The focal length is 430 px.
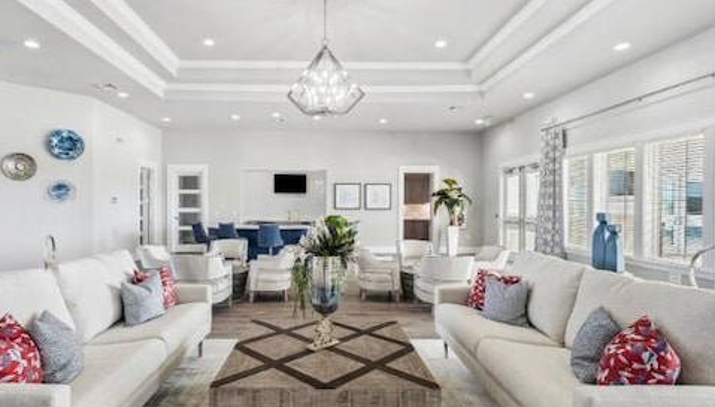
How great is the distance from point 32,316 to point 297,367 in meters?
1.47

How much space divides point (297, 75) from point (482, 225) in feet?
17.5

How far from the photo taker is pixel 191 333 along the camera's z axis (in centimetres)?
329

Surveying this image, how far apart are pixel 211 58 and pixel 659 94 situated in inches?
208

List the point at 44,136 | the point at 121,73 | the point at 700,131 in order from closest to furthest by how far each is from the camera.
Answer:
1. the point at 700,131
2. the point at 121,73
3. the point at 44,136

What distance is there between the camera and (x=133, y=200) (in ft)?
25.4

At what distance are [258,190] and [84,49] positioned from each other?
7.36 meters

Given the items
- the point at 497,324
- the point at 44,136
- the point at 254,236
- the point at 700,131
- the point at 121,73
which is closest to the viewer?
the point at 497,324

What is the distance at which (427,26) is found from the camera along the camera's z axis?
4.88 m

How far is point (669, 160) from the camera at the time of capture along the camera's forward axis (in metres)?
4.69

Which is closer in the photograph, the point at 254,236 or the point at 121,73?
the point at 121,73

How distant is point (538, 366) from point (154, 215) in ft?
27.4

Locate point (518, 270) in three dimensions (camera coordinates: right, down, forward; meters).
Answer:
(1.39, 0.59, 3.89)

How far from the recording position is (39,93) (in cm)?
611

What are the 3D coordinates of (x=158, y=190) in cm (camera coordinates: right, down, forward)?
(-426, -29, 901)

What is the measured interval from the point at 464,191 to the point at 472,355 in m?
6.81

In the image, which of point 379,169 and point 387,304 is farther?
point 379,169

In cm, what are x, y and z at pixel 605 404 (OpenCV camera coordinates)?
(97, 80, 179)

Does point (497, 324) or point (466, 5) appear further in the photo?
point (466, 5)

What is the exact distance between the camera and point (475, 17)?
4.69 meters

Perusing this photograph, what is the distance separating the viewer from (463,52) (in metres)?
5.85

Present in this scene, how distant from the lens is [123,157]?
7410 mm

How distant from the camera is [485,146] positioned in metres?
9.40
